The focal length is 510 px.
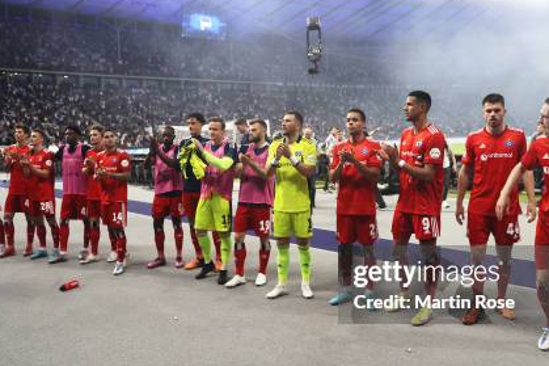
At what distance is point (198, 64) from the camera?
44.0 m

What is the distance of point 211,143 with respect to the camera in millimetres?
6431

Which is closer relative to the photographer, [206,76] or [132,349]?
[132,349]

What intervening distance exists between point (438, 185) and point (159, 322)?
2.97 metres

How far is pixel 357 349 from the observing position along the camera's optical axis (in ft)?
13.7

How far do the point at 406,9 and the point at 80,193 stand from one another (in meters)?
43.0

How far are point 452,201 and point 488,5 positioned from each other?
122 ft

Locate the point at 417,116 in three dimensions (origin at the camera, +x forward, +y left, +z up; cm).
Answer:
(490, -136, 63)

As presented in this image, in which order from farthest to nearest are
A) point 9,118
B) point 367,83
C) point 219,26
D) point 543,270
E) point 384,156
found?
point 367,83 → point 219,26 → point 9,118 → point 384,156 → point 543,270

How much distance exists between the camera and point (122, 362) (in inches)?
156

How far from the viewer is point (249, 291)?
5.90 meters

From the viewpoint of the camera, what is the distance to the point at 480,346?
419cm

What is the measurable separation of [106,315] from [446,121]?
44.0 meters

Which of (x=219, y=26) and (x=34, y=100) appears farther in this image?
(x=219, y=26)

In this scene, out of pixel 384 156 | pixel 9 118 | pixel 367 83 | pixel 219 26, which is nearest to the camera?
pixel 384 156

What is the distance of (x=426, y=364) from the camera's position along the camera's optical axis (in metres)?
3.88

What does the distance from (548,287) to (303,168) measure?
2.54m

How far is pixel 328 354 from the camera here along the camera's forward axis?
4.07 metres

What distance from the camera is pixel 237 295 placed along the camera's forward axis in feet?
18.9

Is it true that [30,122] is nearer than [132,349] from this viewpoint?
No

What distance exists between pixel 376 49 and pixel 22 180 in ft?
160

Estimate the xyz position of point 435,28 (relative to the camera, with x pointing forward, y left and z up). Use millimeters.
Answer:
(48827, -15190, 14577)

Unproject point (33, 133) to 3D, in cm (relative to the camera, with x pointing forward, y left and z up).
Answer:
(765, 363, 75)
